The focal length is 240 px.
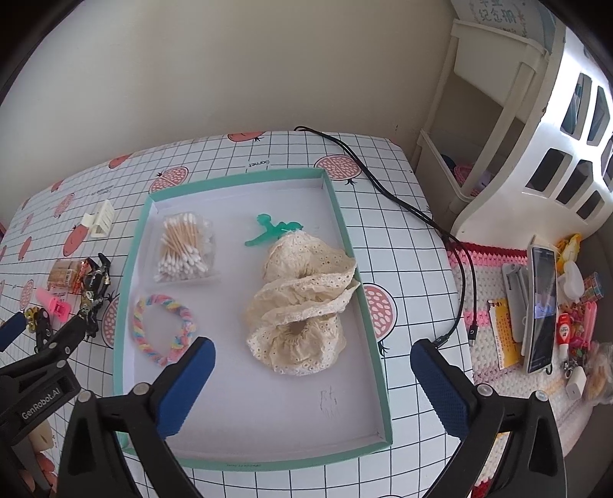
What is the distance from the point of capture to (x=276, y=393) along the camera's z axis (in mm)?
177

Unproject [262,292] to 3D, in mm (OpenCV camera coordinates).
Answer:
(-38, 18, 182)

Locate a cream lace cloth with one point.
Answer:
(303, 307)

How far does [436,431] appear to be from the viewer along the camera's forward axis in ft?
0.531

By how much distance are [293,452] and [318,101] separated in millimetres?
532

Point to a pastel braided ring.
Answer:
[161, 330]

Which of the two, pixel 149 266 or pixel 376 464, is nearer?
pixel 376 464

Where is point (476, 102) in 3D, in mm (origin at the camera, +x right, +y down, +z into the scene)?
(347, -351, 303)

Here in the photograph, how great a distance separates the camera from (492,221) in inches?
8.72

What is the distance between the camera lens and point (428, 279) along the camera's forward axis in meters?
0.240

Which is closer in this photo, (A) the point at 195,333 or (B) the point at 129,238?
(A) the point at 195,333

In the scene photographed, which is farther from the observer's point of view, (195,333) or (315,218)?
(315,218)

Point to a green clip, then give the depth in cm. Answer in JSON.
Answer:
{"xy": [270, 230], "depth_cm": 23.9}

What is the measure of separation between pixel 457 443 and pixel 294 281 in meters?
0.231

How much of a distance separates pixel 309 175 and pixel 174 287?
203 millimetres

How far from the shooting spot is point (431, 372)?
3.11 inches

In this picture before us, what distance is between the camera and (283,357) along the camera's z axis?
0.176m

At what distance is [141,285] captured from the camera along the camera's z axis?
8.36 inches

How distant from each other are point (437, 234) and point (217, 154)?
1.157 ft

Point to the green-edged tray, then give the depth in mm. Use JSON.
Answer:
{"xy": [347, 245], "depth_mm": 223}

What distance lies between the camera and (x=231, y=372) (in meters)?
0.182
